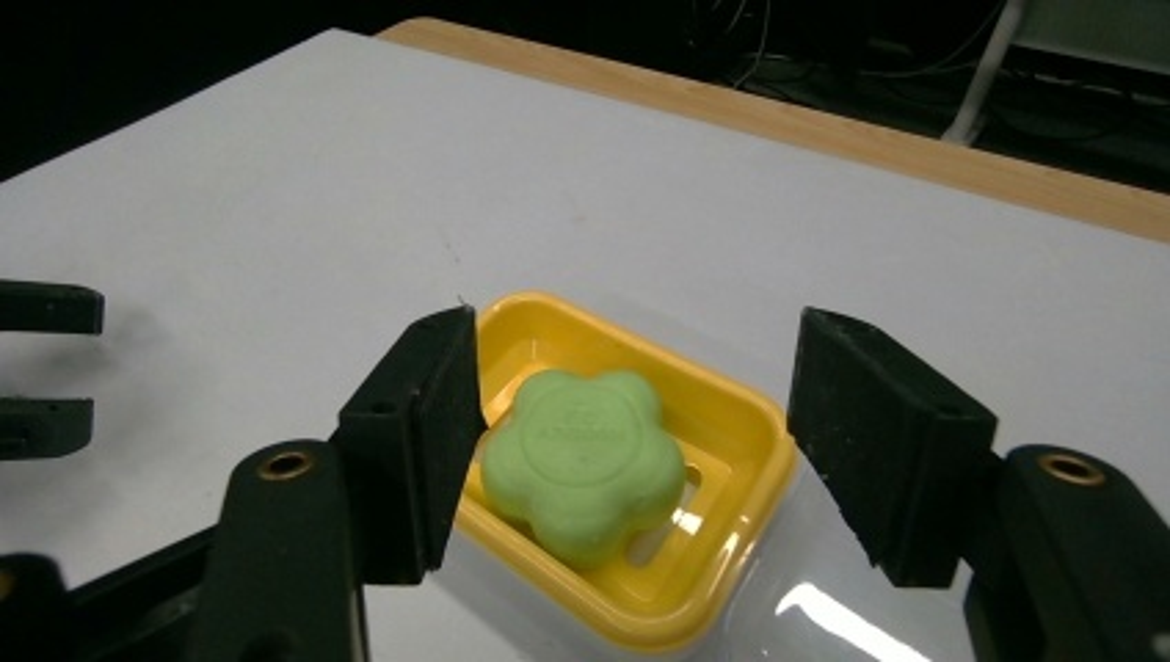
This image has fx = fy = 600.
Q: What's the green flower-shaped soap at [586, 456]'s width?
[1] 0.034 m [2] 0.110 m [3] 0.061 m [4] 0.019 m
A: 3
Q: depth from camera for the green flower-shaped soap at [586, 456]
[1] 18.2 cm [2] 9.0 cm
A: 1
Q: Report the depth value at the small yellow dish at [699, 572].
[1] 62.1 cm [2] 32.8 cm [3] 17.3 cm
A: 3
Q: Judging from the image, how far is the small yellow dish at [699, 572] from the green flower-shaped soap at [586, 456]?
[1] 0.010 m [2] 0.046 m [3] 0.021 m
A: 2
